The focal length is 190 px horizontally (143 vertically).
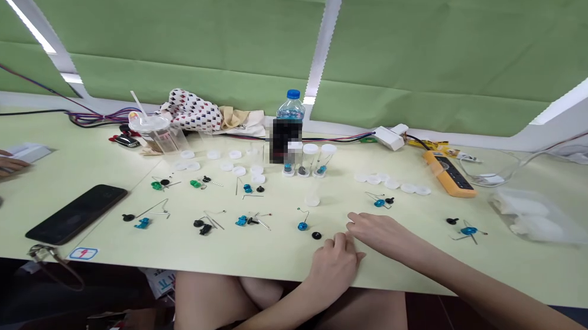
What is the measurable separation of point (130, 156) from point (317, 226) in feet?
1.879

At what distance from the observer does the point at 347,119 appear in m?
0.643

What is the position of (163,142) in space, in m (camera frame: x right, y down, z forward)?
(-0.366, -0.082, 0.511)

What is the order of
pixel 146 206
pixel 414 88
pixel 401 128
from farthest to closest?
pixel 401 128 → pixel 414 88 → pixel 146 206

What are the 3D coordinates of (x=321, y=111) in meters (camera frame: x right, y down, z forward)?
(0.086, -0.228, 0.630)

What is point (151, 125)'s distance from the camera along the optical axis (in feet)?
1.579

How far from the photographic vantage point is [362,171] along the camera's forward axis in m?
0.559

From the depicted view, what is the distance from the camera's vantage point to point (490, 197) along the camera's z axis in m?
0.534

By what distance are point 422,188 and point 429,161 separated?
0.159 meters

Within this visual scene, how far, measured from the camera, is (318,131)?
2.196 feet

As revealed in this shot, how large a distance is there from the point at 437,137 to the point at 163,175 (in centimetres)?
93.0

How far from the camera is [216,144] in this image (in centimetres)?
58.2

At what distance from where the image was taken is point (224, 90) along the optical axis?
1.939ft

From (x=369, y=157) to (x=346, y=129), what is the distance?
152 millimetres

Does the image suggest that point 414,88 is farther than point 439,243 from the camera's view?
Yes

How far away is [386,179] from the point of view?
1.766ft

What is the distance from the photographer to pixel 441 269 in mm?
246

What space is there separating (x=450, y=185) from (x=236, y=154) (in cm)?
60.2

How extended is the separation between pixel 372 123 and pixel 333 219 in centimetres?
45.0

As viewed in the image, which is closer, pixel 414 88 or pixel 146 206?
pixel 146 206

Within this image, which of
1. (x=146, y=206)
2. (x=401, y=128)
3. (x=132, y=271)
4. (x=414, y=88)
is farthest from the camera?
(x=132, y=271)

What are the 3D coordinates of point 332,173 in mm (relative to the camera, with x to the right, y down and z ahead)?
(107, 31, 542)

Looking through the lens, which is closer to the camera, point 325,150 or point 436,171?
point 325,150
